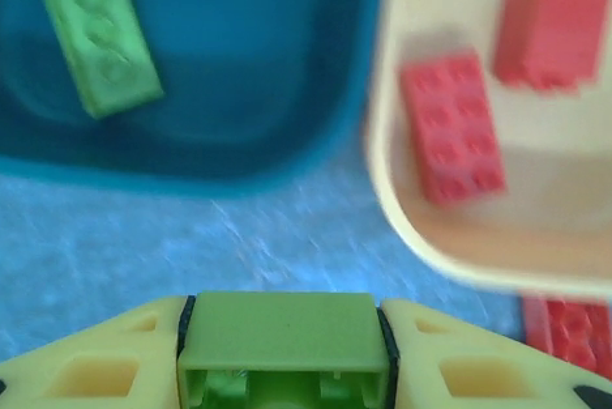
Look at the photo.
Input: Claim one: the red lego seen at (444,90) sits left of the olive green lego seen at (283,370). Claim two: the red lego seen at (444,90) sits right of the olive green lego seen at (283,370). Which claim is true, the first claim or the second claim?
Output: The second claim.
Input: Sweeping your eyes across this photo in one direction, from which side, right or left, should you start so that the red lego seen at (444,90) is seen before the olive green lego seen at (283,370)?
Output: Right.
